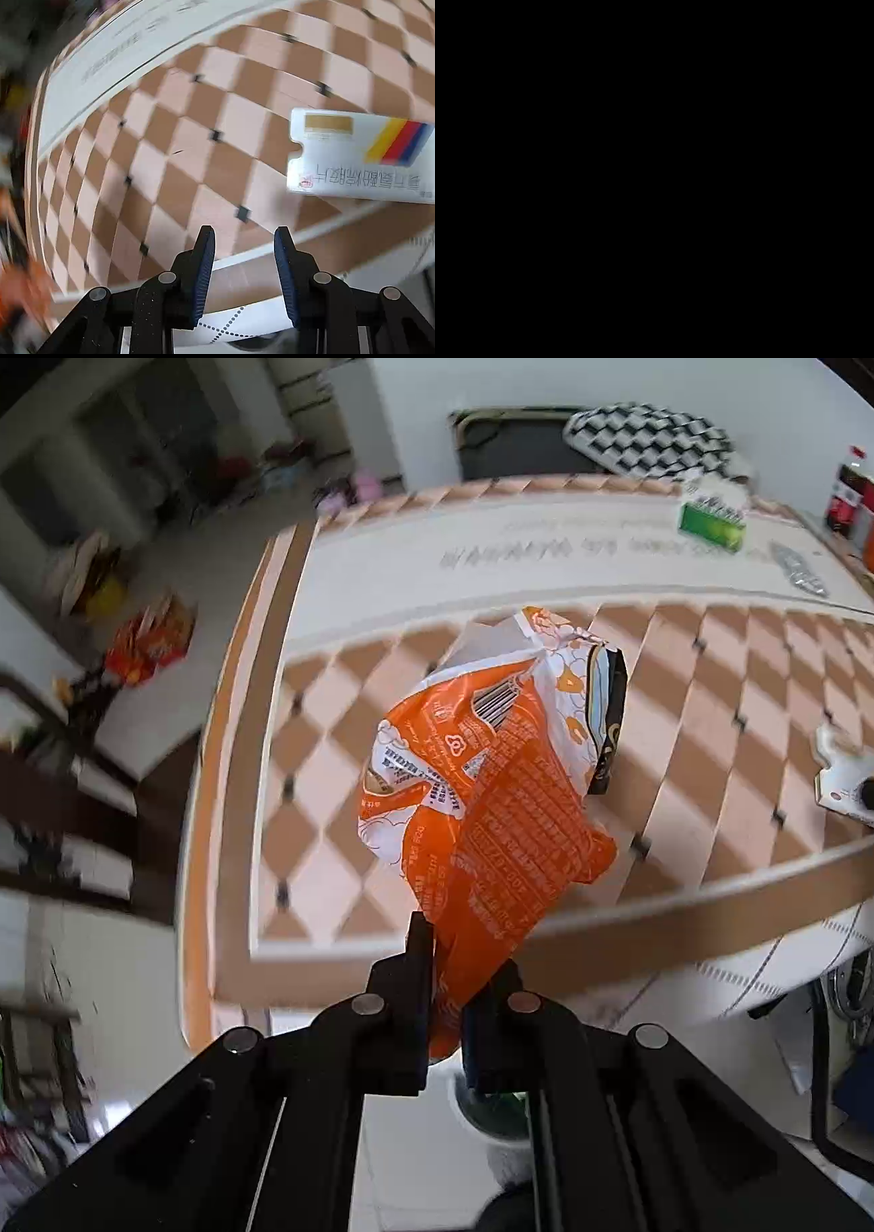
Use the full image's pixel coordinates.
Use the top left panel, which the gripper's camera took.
[request] I want to know how far pixel (169, 212) is from the white medicine box seen at (364, 160).
[A] 32.1 in
[B] 7.6 in
[C] 15.6 in
[reply] B
[request] Does the camera see pixel (75, 79) at a greater distance than pixel (323, 159)?
[A] No
[B] Yes
[reply] B
[request] ok so the white medicine box seen at (364, 160) and pixel (218, 61), which one is further away from the camera in this shot
[A] pixel (218, 61)
[B] the white medicine box seen at (364, 160)
[reply] A
[request] Does pixel (169, 212) or pixel (360, 109) sit farther from the camera?
[A] pixel (169, 212)
[B] pixel (360, 109)
[reply] A
[request] the depth at pixel (196, 343)?
[A] 7.8 in
[B] 3.6 in
[C] 1.6 in
[D] 16.9 in
[reply] A
[request] Can you tell how far pixel (249, 97) is from the camera?
[A] 5.0 in
[B] 2.8 in
[C] 16.0 in
[D] 9.0 in
[reply] D
